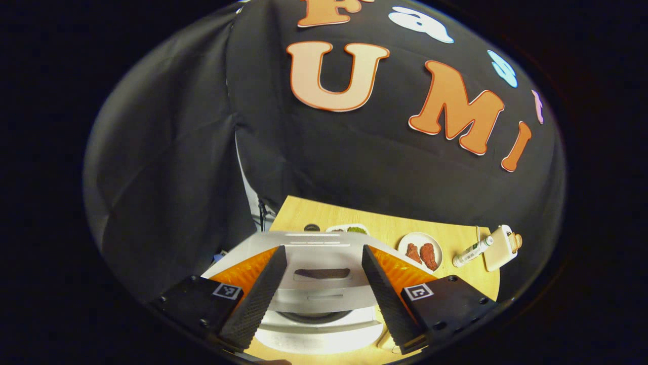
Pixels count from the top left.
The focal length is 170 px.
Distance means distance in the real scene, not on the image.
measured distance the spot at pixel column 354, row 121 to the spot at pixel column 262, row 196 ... 29 inches
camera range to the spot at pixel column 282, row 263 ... 5 inches
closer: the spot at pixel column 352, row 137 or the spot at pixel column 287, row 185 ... the spot at pixel column 352, row 137
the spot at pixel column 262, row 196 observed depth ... 37 inches
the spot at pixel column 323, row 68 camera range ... 15 inches
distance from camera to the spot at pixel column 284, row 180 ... 33 inches
